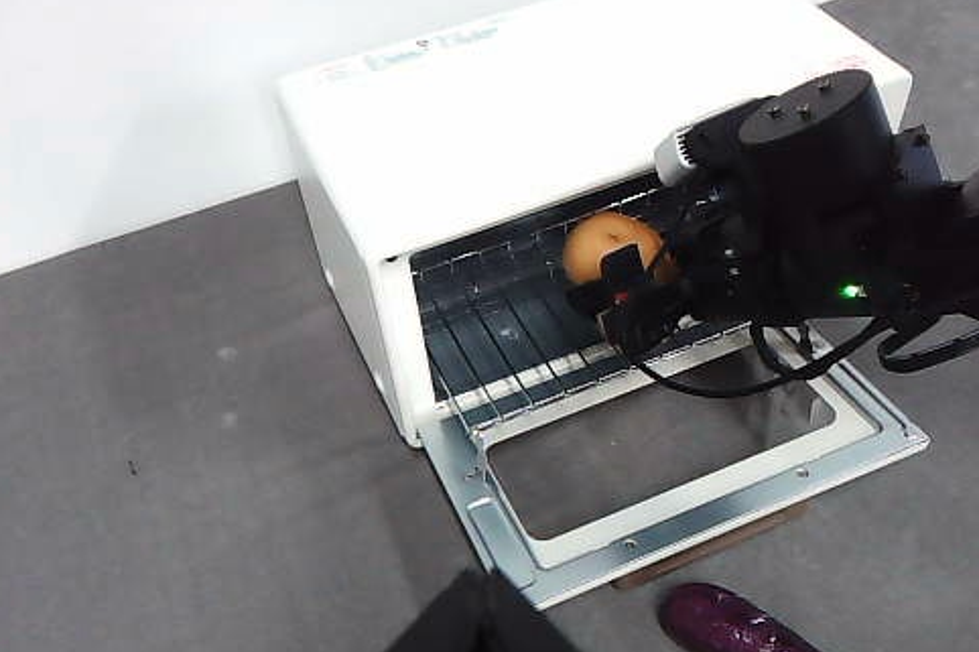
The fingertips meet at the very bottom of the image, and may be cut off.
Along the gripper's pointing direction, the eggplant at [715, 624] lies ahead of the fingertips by 34.7 cm.
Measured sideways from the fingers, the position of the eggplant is 13.3 cm to the right.
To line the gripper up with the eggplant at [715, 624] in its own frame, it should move 13.3 cm to the right and 22.6 cm down.
